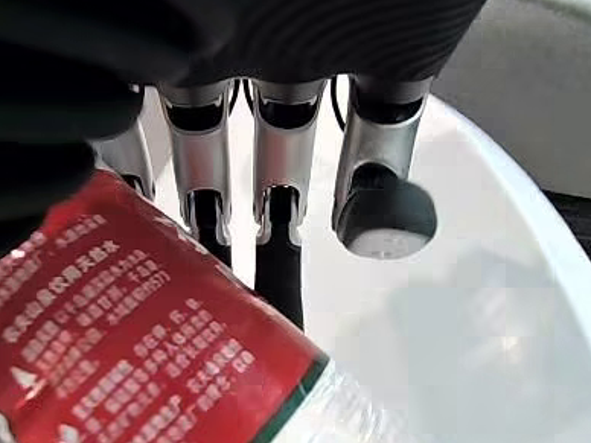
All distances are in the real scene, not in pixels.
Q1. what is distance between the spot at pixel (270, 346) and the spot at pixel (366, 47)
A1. 52mm

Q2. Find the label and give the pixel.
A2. (140, 367)

